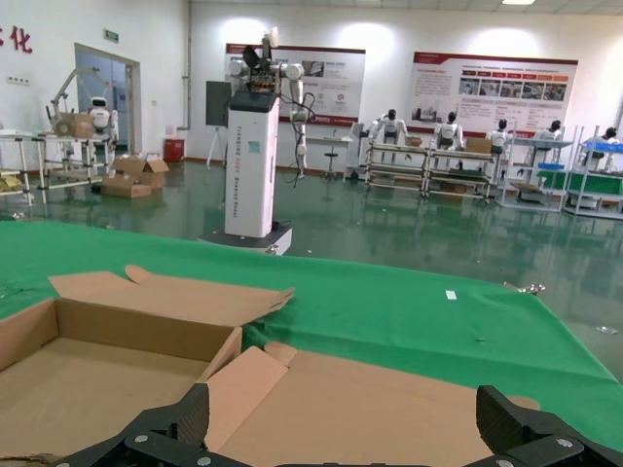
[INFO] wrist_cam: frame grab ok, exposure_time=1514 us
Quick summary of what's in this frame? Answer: An open cardboard box sits on a green cloth in front of the gripper, with a tall white robot and several humanoid robots in a large room behind it.
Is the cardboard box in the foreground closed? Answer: No, it's open
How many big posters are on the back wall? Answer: Two posters
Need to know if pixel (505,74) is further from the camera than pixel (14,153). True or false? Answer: True
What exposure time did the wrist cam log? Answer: It logged an exposure time of 1514 us.
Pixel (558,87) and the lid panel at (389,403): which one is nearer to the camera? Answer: The lid panel at (389,403)
